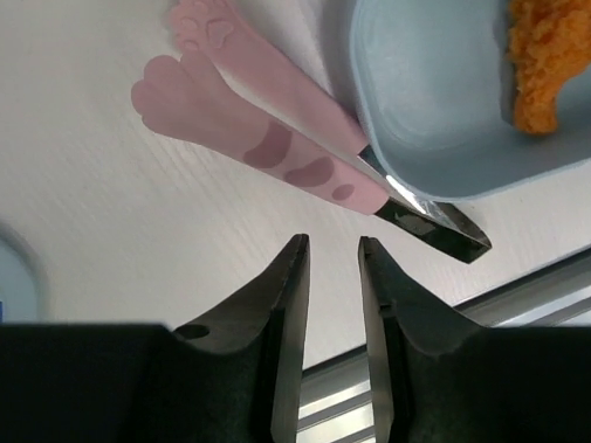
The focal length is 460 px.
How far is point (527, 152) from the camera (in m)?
0.205
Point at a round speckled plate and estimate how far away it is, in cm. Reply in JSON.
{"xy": [2, 292], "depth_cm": 20.9}
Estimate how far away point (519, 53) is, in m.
0.189
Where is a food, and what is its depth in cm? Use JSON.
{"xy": [564, 29], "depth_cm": 16.4}
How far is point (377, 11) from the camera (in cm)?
19.0
